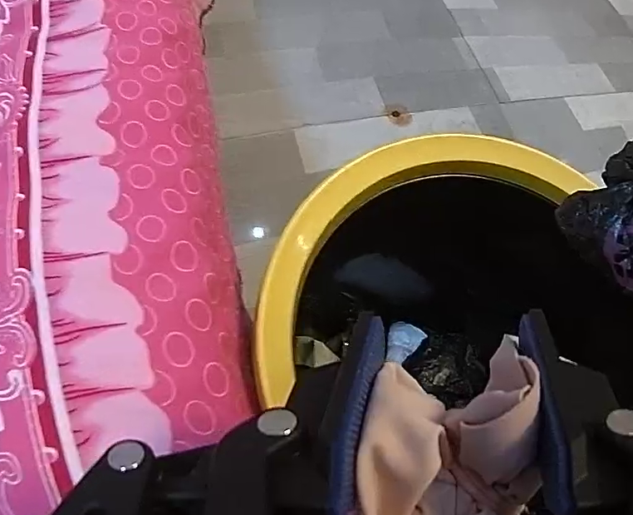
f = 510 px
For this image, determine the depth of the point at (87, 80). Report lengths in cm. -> about 26.0 cm
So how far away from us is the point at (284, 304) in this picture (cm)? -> about 25.6 cm
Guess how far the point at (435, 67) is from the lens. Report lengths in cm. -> about 97.9 cm
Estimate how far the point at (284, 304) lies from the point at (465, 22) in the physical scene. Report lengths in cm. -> about 103.9 cm
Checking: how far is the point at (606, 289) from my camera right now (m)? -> about 0.320 m
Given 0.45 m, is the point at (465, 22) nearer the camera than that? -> nope
